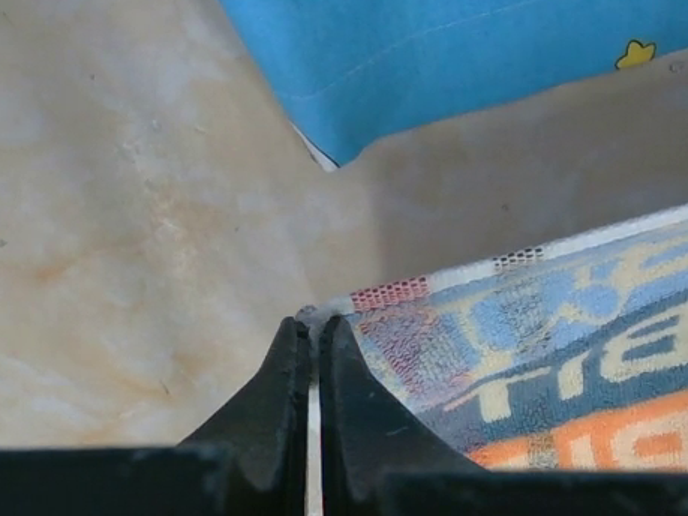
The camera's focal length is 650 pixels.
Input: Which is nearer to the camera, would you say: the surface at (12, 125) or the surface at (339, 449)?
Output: The surface at (339, 449)
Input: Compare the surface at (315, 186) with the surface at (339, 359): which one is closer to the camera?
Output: The surface at (339, 359)
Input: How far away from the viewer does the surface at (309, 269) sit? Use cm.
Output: 22 centimeters
